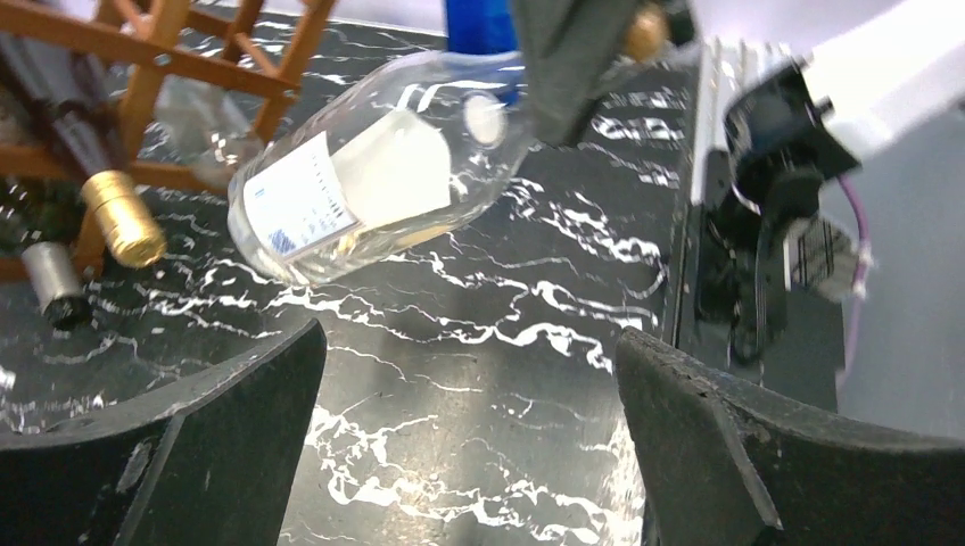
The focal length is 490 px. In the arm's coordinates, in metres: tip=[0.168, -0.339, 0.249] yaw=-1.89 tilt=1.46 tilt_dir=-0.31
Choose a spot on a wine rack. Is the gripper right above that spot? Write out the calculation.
Wine rack: pixel (142, 46)
Spot straight below the gripper: (478, 485)
Gap right in the image ~ -0.237 m
Gap up in the image ~ 0.261 m
Image right, in the arm's axes = (cos(yaw), sin(yaw)) = (cos(-1.89), sin(-1.89)) = (-0.314, -0.949)
Image up, in the arm's axes = (-sin(yaw), cos(yaw)) = (0.949, -0.314)
Move = gap right * image right + gap up * image up = -0.237 * (-0.314, -0.949) + 0.261 * (0.949, -0.314) = (0.322, 0.143) m
New position = tip + move = (0.168, -0.339) + (0.322, 0.143) = (0.490, -0.196) m
Length of the move = sqrt(0.322**2 + 0.143**2) = 0.352 m
Lined up (within 0.02 m)? 0.352 >= 0.02, so no
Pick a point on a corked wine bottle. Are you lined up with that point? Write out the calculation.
Corked wine bottle: pixel (51, 76)
Spot straight below the gripper: (478, 485)
Gap right in the image ~ -0.305 m
Gap up in the image ~ 0.246 m
Image right, in the arm's axes = (cos(yaw), sin(yaw)) = (cos(-1.89), sin(-1.89)) = (-0.314, -0.949)
Image up, in the arm's axes = (-sin(yaw), cos(yaw)) = (0.949, -0.314)
Move = gap right * image right + gap up * image up = -0.305 * (-0.314, -0.949) + 0.246 * (0.949, -0.314) = (0.329, 0.212) m
New position = tip + move = (0.168, -0.339) + (0.329, 0.212) = (0.497, -0.127) m
Length of the move = sqrt(0.329**2 + 0.212**2) = 0.391 m
Lined up (within 0.02 m)? 0.391 >= 0.02, so no
